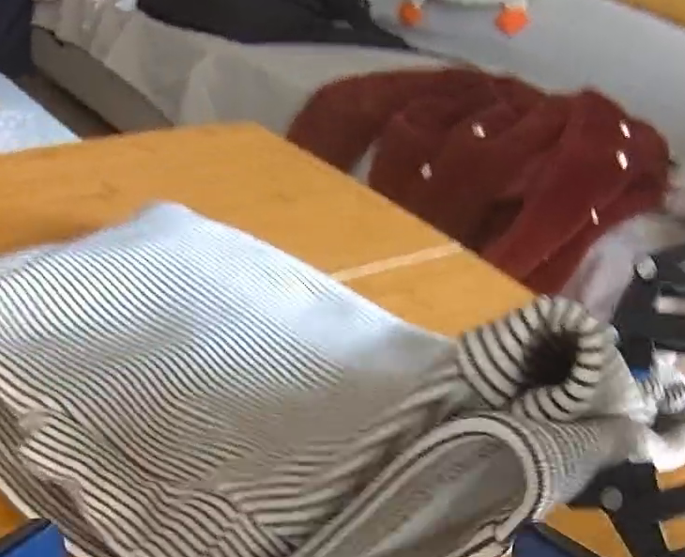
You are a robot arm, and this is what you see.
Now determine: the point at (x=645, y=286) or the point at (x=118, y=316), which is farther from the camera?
The point at (x=118, y=316)

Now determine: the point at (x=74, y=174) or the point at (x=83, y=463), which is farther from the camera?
The point at (x=74, y=174)

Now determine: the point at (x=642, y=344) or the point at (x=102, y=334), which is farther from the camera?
The point at (x=102, y=334)

